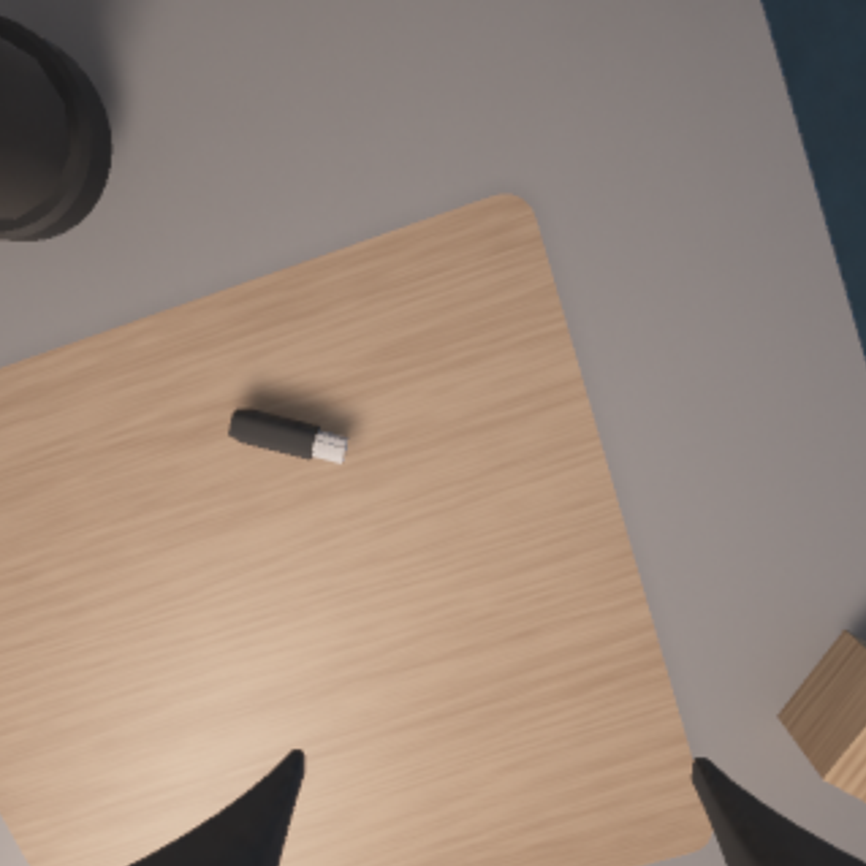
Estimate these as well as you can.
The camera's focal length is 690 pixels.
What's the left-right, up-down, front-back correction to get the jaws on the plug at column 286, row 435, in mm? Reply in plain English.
89 mm to the left, 23 mm up and 191 mm forward, relative to the hand.
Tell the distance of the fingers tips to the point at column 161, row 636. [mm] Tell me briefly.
About 276 mm.
